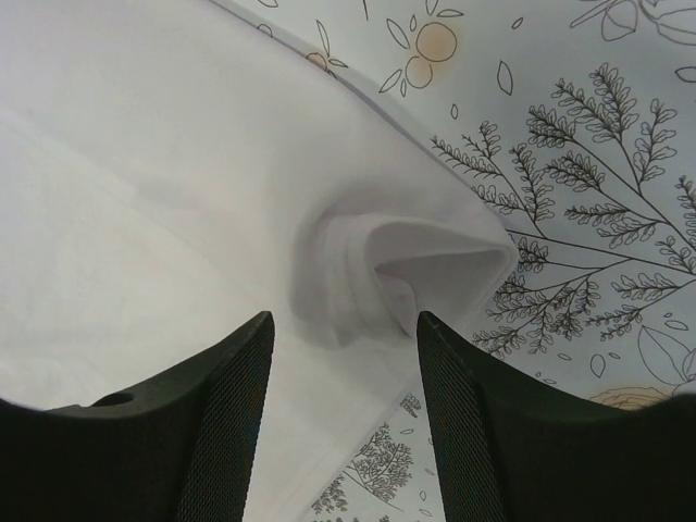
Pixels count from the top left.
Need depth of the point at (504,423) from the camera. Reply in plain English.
Along the camera's viewing axis, the point at (504,423) is 6.8cm out.
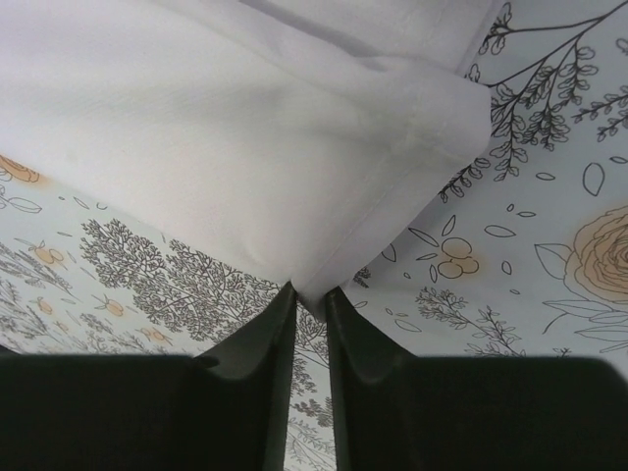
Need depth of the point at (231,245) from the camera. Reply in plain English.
Along the camera's viewing axis, the point at (231,245) is 14.9cm out.
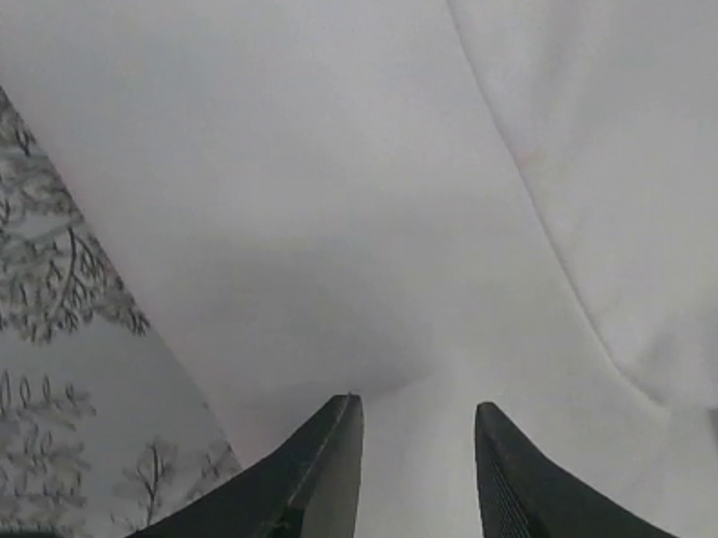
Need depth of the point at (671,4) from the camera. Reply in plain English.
Along the camera's viewing axis, the point at (671,4) is 16.8cm out.
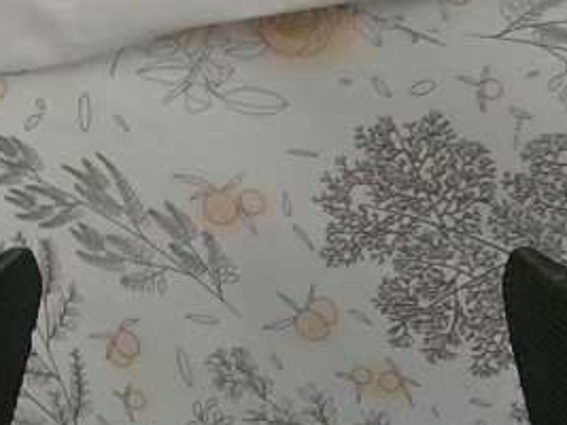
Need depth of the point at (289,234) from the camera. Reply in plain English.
Along the camera's viewing axis, the point at (289,234) is 26.7cm out.
